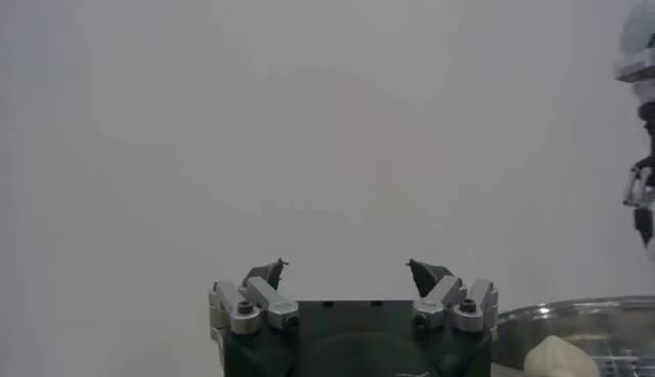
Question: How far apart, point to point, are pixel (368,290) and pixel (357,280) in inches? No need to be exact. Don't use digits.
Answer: One inch

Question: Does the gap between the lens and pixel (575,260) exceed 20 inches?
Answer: Yes

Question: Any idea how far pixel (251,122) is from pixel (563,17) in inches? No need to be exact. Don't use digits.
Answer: Twenty-eight inches

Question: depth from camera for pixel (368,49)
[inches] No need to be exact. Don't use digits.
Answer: Twenty-eight inches

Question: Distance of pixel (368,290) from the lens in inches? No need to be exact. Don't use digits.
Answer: Twenty-six inches

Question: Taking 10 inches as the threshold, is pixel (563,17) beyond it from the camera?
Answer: Yes

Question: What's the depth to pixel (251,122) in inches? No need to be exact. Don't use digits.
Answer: Twenty-seven inches

